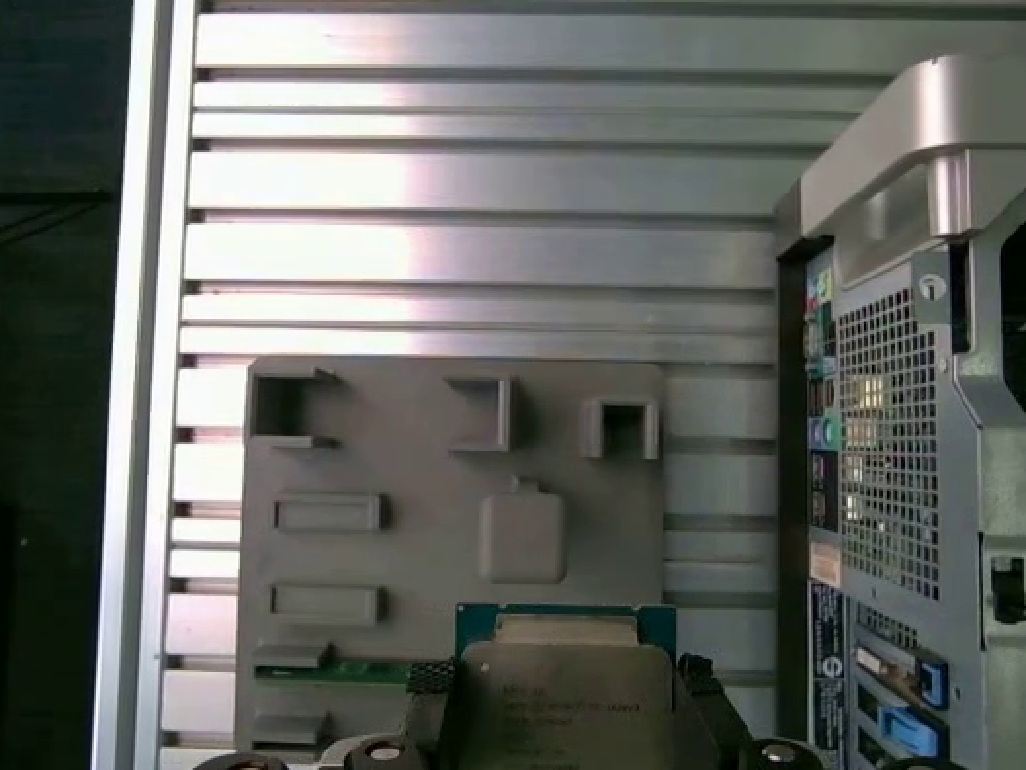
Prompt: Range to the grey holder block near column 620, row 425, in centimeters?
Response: Roughly 38.9 centimetres

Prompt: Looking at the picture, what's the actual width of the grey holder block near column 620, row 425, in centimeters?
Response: Roughly 3.5 centimetres

